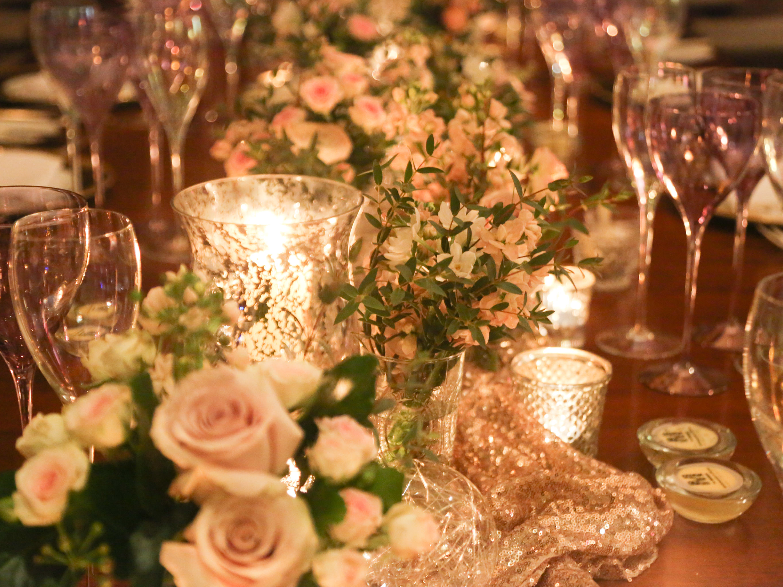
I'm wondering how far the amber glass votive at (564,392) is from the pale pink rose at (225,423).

13.7 in

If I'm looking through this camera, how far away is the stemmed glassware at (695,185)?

42.4 in

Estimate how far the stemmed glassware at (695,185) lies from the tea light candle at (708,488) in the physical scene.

10.3 in

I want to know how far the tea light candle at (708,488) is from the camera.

35.9 in

